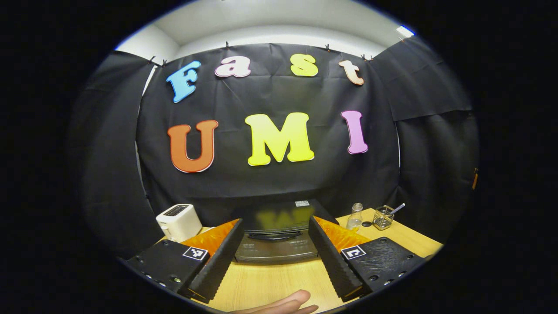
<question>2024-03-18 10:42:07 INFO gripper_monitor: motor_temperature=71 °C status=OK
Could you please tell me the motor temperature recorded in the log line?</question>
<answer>The recorded motor temperature is 71 °C.</answer>
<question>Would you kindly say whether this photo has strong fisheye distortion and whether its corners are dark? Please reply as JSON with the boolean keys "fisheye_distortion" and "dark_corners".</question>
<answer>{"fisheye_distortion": true, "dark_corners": true}</answer>
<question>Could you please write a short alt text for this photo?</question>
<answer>A fisheye view of a wooden table in front of a black curtain decorated with large colourful letters.</answer>
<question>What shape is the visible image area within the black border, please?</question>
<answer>The visible image area is roughly circular, cut off at the top and bottom.</answer>
<question>Hey, which is nearer the camera, point (352, 216) or point (242, 61)?</question>
<answer>point (352, 216)</answer>
